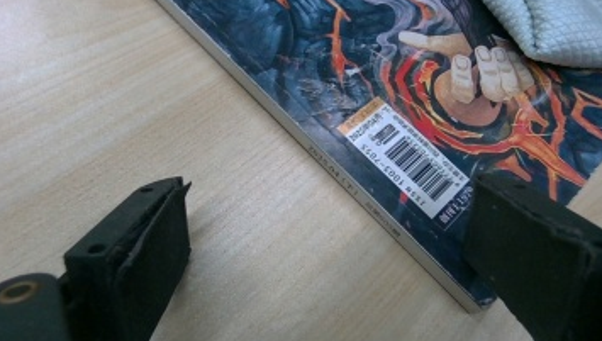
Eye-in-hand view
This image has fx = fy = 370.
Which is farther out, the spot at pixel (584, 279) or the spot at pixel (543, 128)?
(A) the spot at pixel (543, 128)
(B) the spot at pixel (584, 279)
A
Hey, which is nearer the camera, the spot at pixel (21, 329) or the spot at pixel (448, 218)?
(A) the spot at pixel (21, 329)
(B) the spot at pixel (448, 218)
A
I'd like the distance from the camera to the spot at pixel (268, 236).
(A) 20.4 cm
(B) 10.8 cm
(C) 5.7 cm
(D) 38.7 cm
B
